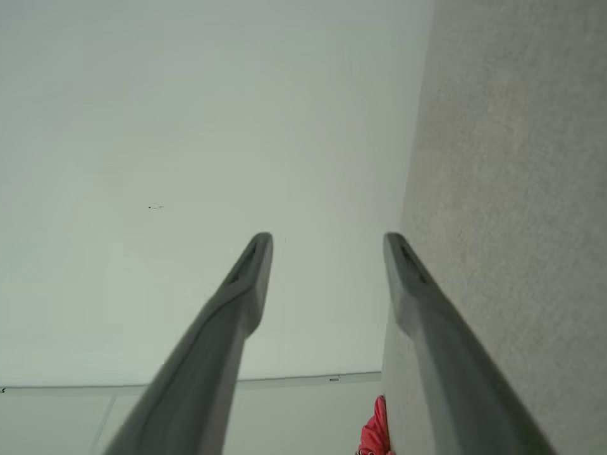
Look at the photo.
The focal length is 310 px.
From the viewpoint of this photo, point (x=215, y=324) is 7.8 cm away.
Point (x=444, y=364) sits 6.4 cm from the camera.
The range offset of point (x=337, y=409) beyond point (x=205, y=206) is 32.5 cm.
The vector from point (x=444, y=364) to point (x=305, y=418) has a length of 114.4 cm.
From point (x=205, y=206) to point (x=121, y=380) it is 84.3 cm.
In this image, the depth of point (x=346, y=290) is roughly 85.3 cm.
